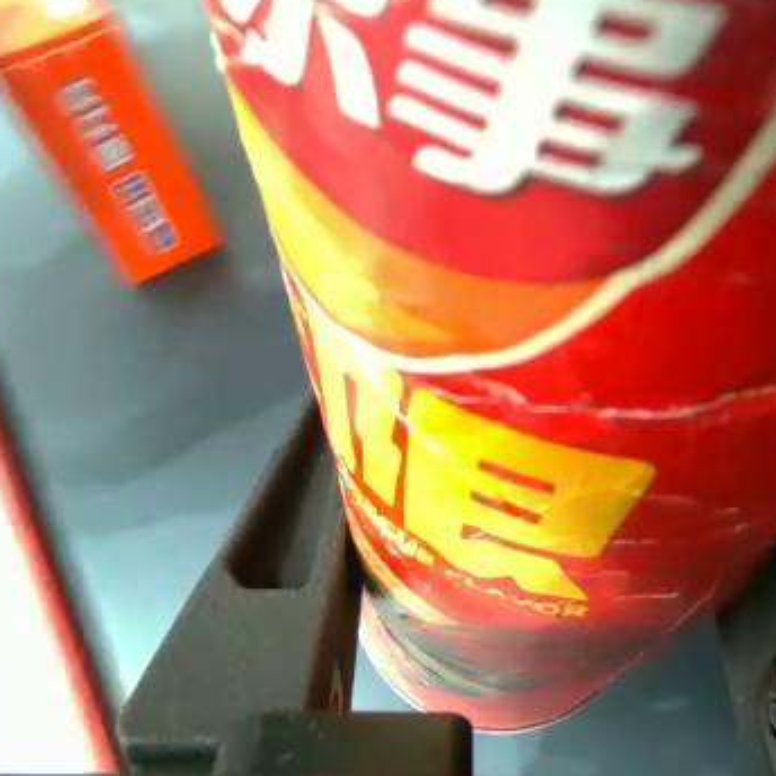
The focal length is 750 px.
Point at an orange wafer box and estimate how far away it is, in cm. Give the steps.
Position in the image: (41, 30)
Endpoints: (41, 140), (140, 73)
Span in pixels = sqrt((140 - 41)^2 + (140 - 73)^2) = 120 px
Physical span: about 3.7 cm
Depth = focal length * physical span / span in pixels = 750 * 3.7 / 120 = 23.1 cm
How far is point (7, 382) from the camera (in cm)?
26.7
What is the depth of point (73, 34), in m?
0.219
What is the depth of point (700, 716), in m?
0.207
